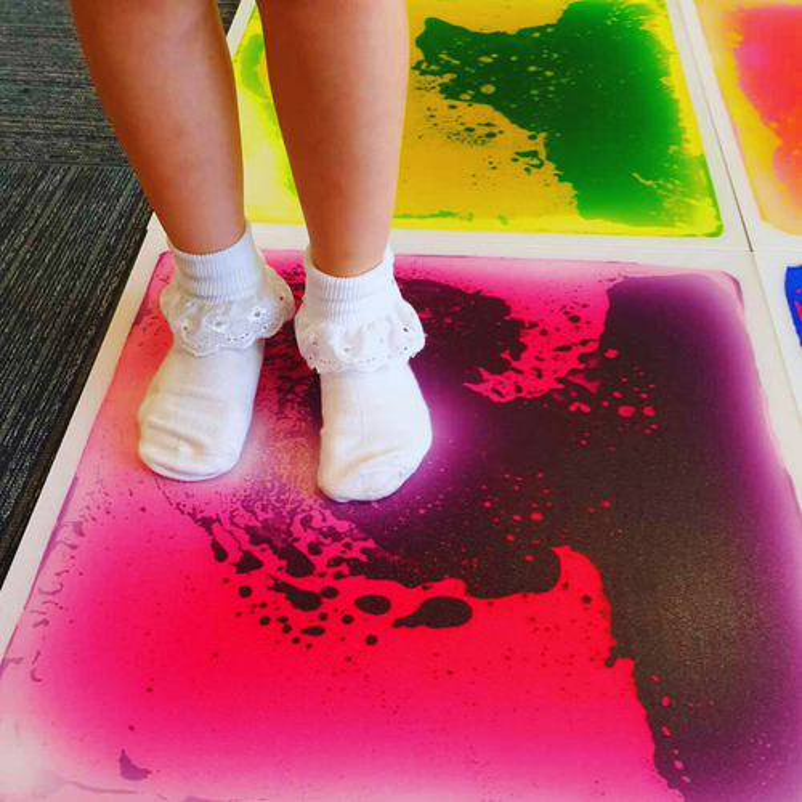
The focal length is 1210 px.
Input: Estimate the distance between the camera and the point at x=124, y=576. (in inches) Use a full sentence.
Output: The estimated depth of the point at x=124, y=576 from the camera is 29.7 in.
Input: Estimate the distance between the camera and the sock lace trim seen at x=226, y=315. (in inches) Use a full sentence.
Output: The estimated depth of the sock lace trim seen at x=226, y=315 from the camera is 31.3 in.
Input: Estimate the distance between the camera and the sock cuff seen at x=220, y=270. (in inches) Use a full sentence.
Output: The estimated depth of the sock cuff seen at x=220, y=270 from the camera is 30.7 in.
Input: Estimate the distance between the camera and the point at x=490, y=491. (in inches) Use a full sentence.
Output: The estimated depth of the point at x=490, y=491 from the camera is 31.0 in.
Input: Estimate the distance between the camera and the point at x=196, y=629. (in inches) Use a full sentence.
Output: The estimated depth of the point at x=196, y=629 from the camera is 28.9 in.
